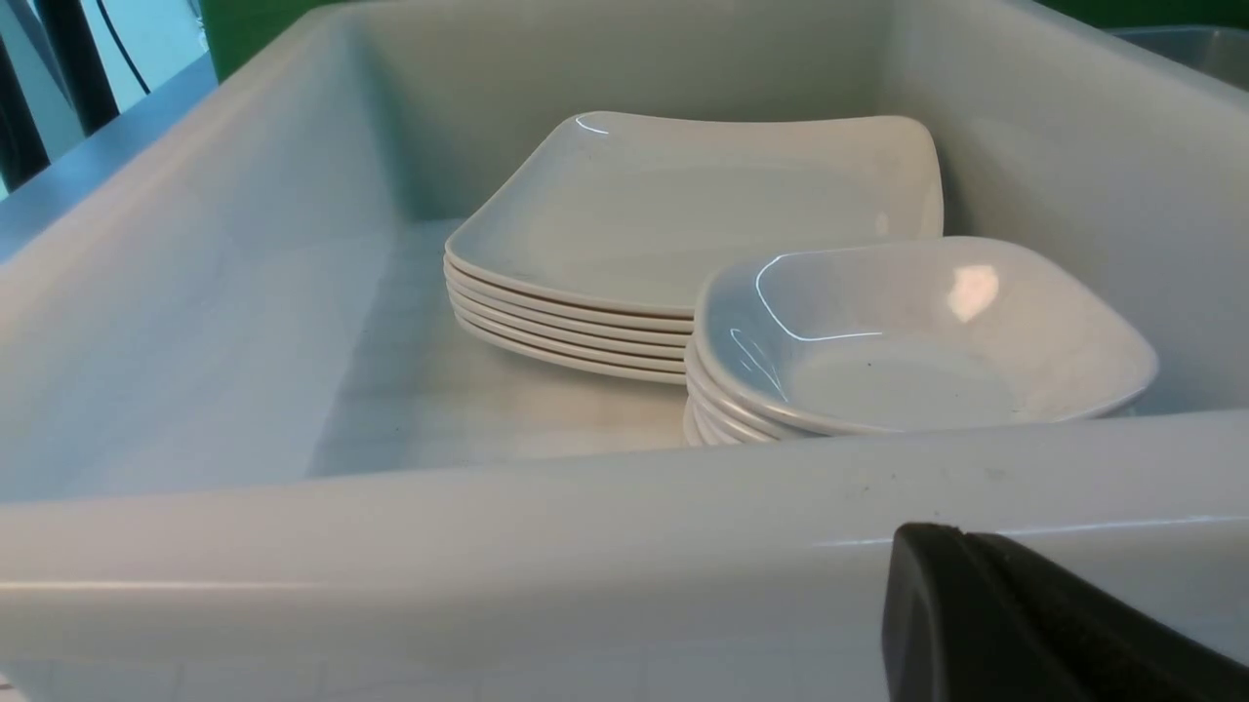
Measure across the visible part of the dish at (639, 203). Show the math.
Actual span ≈ 23.9 cm
Edge pixels: (475, 213), (942, 219)
Span in the image = √((942 - 475)² + (219 - 213)²) = 467 px
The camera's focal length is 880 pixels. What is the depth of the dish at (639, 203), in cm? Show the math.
Distance from the camera = focal length · actual span / span in the image = 880 · 23.9 / 467 = 45.0 cm
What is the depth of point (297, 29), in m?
0.49
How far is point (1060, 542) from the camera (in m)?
0.14
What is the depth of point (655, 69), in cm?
56.9
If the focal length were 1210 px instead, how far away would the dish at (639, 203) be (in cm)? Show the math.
Distance from the camera = focal length · actual span / span in the image = 1210 · 23.9 / 467 = 61.9 cm
